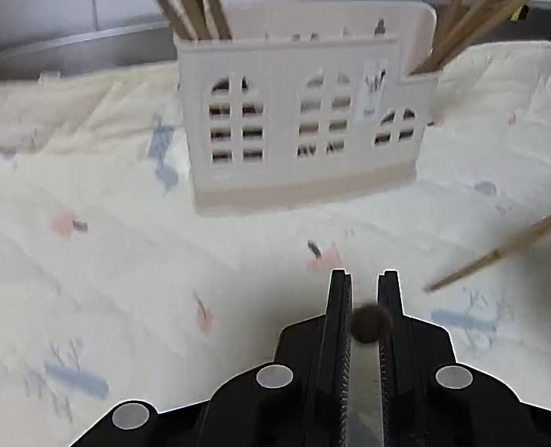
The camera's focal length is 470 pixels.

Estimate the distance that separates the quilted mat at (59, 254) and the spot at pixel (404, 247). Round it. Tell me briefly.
About 26 centimeters.
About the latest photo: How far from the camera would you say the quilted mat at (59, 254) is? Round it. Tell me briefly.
Approximately 33 centimeters.
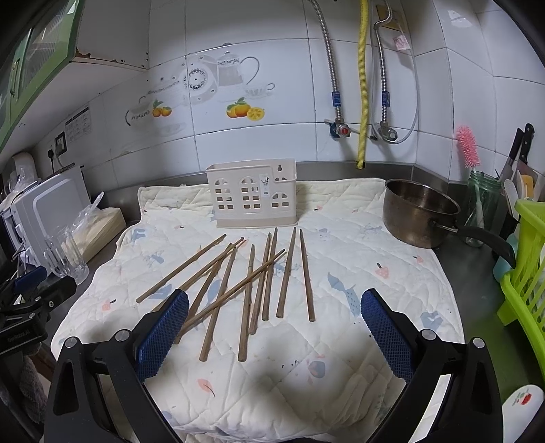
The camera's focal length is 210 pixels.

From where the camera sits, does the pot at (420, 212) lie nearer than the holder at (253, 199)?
yes
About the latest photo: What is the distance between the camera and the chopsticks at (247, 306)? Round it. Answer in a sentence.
I'd say 28 centimeters.
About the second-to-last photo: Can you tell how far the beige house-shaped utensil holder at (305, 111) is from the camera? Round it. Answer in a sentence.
The camera is 31 centimeters from the beige house-shaped utensil holder at (305, 111).
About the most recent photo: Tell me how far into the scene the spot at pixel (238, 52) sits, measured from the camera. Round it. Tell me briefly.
Approximately 42 centimeters.
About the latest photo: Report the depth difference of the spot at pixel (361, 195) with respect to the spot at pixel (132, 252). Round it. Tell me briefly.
Around 12 centimeters deeper.
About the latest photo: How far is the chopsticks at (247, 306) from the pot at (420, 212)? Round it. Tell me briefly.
Roughly 34 centimeters.
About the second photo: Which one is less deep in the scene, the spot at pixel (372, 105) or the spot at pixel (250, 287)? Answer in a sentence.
Pretty sure it's the spot at pixel (250, 287).
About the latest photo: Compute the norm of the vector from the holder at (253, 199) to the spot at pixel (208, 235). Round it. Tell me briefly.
About 13 centimeters apart.
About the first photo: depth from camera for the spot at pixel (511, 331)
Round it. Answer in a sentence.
It's 28 centimeters away.
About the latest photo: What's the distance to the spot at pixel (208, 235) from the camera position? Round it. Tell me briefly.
Somewhere near 47 centimeters.
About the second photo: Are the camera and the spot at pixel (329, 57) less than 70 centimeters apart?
yes
